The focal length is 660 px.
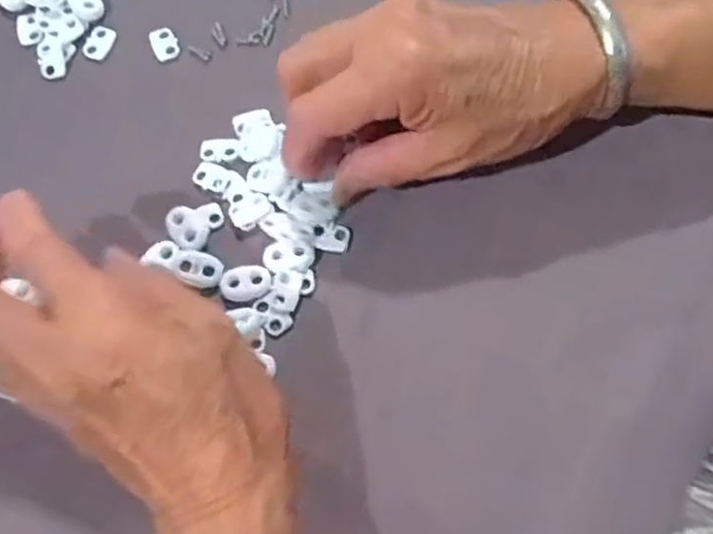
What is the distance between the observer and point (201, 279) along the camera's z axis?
0.29m

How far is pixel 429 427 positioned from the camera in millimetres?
276

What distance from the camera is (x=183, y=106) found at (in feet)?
1.07

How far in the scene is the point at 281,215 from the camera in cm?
29.8

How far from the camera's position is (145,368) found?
22.0 centimetres

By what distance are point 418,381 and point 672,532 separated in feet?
0.39

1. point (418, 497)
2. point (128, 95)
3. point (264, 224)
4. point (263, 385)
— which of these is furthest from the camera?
point (128, 95)

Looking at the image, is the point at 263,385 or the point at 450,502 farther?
the point at 450,502

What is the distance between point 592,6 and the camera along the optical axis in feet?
0.82

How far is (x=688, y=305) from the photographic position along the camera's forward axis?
28.1 cm

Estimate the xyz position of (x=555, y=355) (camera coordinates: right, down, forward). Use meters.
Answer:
(0.086, 0.038, 0.284)

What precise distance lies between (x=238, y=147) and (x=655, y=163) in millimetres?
200

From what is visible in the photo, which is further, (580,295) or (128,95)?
(128,95)

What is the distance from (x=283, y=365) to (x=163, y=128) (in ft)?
0.43

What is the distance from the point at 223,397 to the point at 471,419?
0.11 metres

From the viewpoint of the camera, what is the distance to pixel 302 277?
0.959ft

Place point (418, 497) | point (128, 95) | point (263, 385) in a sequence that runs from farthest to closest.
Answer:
point (128, 95) → point (418, 497) → point (263, 385)

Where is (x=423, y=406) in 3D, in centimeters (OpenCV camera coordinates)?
(2.8, 5.9, 27.8)

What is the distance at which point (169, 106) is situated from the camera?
0.33 metres

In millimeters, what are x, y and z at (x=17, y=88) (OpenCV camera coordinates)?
(-170, -90, 333)

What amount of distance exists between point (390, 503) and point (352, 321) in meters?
0.08

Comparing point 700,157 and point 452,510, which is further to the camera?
point 700,157

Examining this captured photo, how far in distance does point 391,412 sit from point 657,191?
17.1 cm
